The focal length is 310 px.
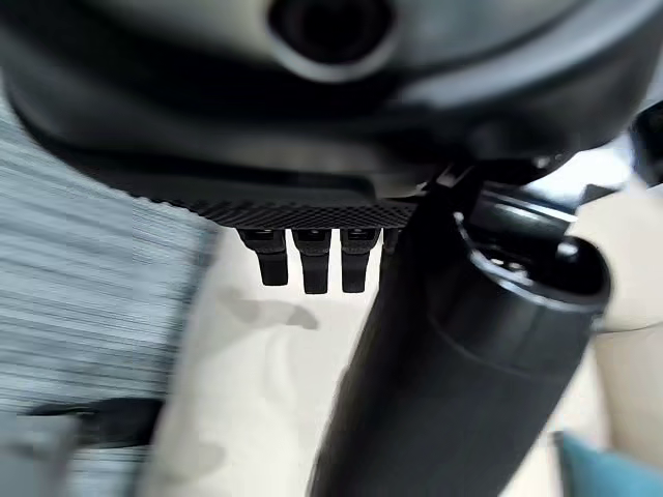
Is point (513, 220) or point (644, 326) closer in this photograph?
point (513, 220)

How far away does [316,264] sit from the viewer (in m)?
0.152

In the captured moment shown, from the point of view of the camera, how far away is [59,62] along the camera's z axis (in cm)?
4.7

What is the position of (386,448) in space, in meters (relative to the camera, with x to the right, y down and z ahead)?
(0.011, 0.053, 0.088)

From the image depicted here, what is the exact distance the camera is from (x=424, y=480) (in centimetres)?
9.2

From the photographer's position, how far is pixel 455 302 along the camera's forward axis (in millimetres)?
65

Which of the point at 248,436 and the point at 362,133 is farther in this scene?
the point at 248,436

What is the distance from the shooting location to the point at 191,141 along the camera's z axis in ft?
0.188

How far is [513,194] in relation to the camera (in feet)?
0.214

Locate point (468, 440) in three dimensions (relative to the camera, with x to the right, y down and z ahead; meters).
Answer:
(0.032, 0.047, 0.082)

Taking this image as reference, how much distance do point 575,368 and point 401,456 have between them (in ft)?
0.166

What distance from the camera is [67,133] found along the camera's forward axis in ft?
0.186

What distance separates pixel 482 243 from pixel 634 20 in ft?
0.135

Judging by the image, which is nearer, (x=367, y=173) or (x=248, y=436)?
(x=367, y=173)

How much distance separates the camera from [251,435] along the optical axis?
0.245 meters

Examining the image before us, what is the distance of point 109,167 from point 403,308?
7.0 cm

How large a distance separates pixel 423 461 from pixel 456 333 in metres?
0.045

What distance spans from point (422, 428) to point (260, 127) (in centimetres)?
8.1

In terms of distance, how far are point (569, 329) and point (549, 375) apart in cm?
1.3

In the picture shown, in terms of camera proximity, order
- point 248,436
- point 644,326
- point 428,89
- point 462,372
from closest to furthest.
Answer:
point 428,89 < point 462,372 < point 248,436 < point 644,326

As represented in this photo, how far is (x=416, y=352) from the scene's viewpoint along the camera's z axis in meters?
0.075

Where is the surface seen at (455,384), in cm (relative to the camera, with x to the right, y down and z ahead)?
(2.5, 2.9, 7.3)

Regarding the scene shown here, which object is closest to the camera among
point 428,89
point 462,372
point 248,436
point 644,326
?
point 428,89
